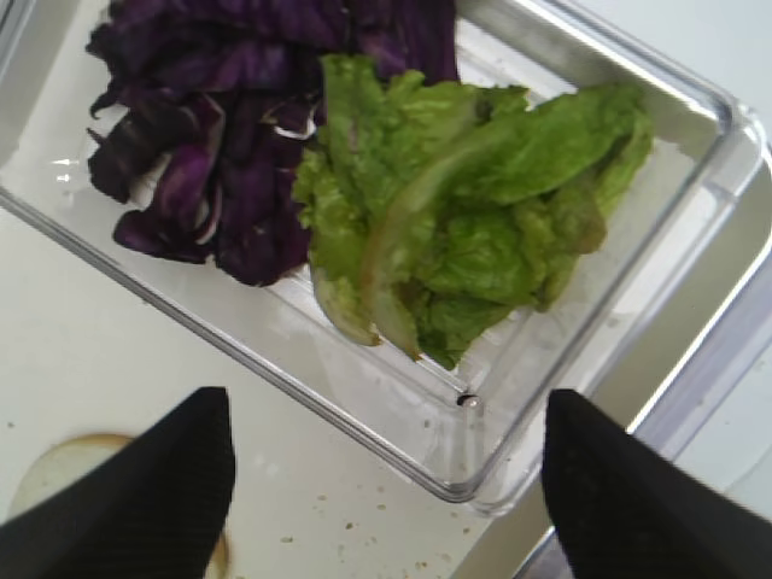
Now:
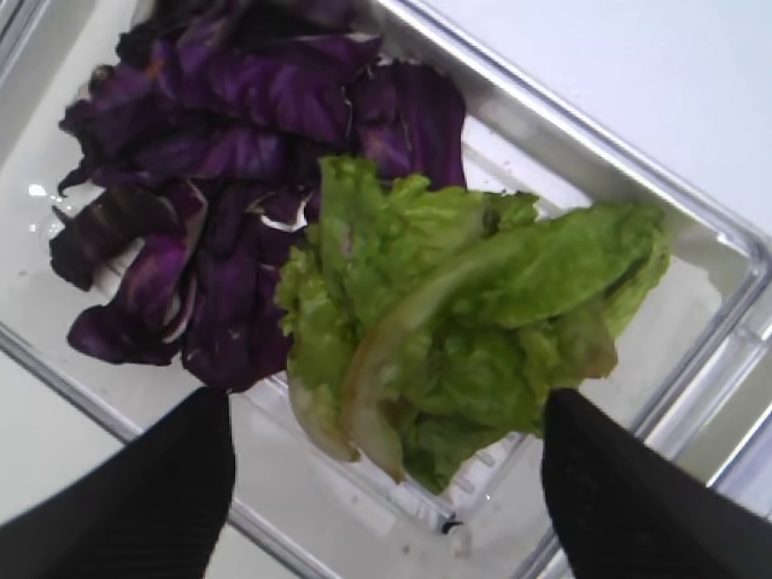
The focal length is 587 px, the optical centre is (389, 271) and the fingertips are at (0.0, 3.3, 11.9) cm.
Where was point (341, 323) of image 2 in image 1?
[354, 217]
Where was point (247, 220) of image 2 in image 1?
[262, 129]
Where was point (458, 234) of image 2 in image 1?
[454, 124]
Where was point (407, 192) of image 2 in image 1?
[404, 87]
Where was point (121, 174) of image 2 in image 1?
[145, 91]
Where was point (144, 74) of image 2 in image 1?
out of view
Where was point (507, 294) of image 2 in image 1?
[502, 178]
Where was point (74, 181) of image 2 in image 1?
[104, 103]
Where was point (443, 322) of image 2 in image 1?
[445, 205]
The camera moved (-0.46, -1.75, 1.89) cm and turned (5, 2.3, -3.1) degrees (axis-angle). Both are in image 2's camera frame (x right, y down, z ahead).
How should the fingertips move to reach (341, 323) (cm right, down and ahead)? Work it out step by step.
In image 1: (354, 217)
Lens distortion: small
Without the rotation = (354, 217) rotated by (-5, -2.3, 3.1) degrees = (332, 266)
Disparity in y = 266 - 323 = -57 px
Pixels from centre = 266 - 271 = -5 px
Depth = (focal length · move down - pixels from centre · move ahead) / disparity = (587 · (-1.75) - (-5) · 1.89) / (-57) = (-1027.25 - (-9.45)) / (-57) = -1017.8 / (-57) = 17.9 cm
Right of the camera = (x - centre x) · depth / focal length = (341 - 389) · 17.9 / 587 = -1.5 cm
Down from the camera = (y - centre y) · depth / focal length = (323 - 271) · 17.9 / 587 = 1.6 cm
Offset = (right, down, depth) - fingertips = (-1.5, 1.6, 17.9) - (0.0, 3.3, 11.9) = (-1.5, -1.7, 6.0) cm
Is that point where the fingertips would close? no
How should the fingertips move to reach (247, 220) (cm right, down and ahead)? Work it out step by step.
In image 1: (262, 129)
Lens distortion: small
Without the rotation = (262, 129) rotated by (-5, -2.3, 3.1) degrees = (246, 174)
Disparity in y = 174 - 220 = -46 px
Pixels from centre = 174 - 271 = -97 px
Depth = (focal length · move down - pixels from centre · move ahead) / disparity = (587 · (-1.75) - (-97) · 1.89) / (-46) = (-1027.25 - (-183.33)) / (-46) = -843.92 / (-46) = 18.3 cm
Right of the camera = (x - centre x) · depth / focal length = (247 - 389) · 18.3 / 587 = -4.4 cm
Down from the camera = (y - centre y) · depth / focal length = (220 - 271) · 18.3 / 587 = -1.6 cm
Offset = (right, down, depth) - fingertips = (-4.4, -1.6, 18.3) - (0.0, 3.3, 11.9) = (-4.4, -4.9, 6.4) cm
Is that point where the fingertips would close? no
